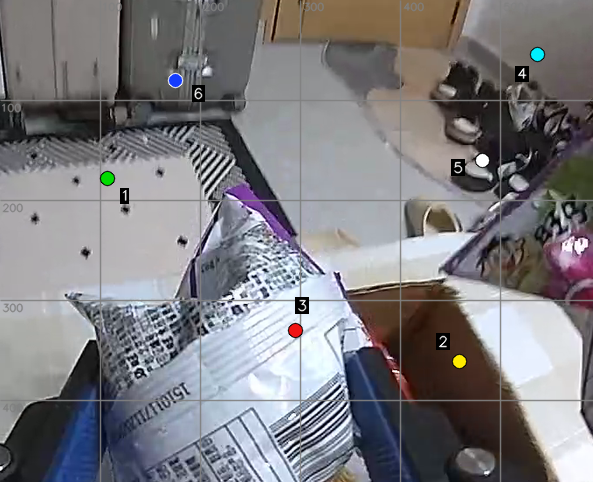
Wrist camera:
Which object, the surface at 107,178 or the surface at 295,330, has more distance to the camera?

the surface at 107,178

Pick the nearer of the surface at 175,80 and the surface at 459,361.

the surface at 459,361

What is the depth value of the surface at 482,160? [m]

approx. 1.91 m

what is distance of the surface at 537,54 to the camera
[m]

approx. 2.42 m

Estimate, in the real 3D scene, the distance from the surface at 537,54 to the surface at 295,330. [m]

approx. 2.79 m

